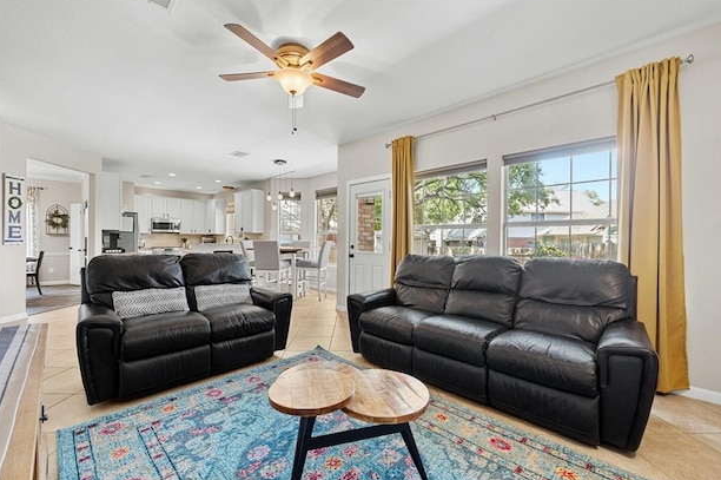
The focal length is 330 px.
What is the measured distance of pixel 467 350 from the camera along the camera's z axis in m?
2.24

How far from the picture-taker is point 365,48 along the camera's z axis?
102 inches

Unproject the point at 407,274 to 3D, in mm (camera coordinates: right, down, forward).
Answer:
(470, 350, 3319)

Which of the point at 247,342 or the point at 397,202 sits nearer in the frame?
the point at 247,342

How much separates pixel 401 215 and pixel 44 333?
3401 millimetres

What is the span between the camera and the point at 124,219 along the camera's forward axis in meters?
7.12

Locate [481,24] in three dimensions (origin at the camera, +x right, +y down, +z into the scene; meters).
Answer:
(0.84, -1.51, 2.31)

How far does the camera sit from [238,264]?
3.37 m

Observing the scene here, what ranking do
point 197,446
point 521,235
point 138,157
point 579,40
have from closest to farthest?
point 197,446, point 579,40, point 521,235, point 138,157

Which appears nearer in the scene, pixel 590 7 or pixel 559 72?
pixel 590 7

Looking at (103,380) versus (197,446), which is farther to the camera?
(103,380)

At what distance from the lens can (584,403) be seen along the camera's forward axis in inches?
70.7

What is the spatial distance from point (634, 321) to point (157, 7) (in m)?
3.74

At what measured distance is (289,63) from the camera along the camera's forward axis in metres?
2.41

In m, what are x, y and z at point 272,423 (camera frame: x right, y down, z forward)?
(-0.54, 1.12, 1.97)

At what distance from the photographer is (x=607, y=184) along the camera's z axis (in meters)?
2.92

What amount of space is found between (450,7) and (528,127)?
1.58 meters

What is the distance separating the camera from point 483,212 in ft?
12.2

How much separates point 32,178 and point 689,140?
1083 centimetres

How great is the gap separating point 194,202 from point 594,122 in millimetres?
9737

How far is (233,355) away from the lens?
2678 mm

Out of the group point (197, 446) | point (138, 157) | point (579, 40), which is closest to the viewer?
point (197, 446)

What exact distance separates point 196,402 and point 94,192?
17.5ft
